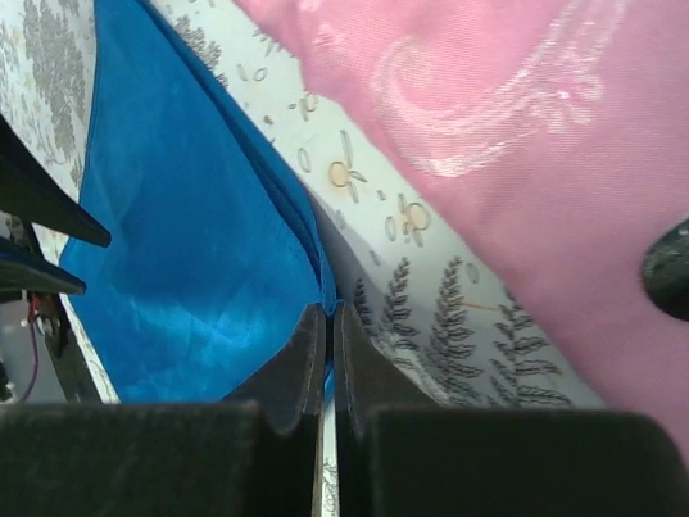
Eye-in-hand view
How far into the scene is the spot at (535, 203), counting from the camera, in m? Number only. 0.109
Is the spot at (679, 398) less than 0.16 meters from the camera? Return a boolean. true
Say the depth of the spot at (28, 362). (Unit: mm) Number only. 679
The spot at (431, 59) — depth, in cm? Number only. 11.5
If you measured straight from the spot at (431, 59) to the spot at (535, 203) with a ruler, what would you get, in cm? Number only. 4.0
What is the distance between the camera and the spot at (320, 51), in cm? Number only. 13.2
